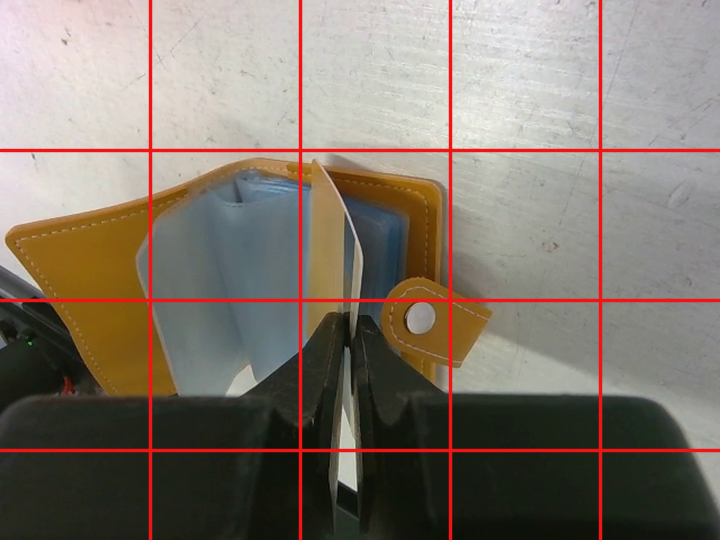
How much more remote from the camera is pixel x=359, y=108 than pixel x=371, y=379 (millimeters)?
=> 45 millimeters
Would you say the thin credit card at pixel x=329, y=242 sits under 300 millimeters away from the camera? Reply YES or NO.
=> YES
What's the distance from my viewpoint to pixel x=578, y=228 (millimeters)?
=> 118 millimeters
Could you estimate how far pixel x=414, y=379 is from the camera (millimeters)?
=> 89 millimeters
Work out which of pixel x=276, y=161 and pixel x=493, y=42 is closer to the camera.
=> pixel x=493, y=42
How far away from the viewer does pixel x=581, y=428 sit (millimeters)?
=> 32 millimeters
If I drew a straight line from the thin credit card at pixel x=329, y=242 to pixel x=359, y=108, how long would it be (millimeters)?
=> 43 millimeters
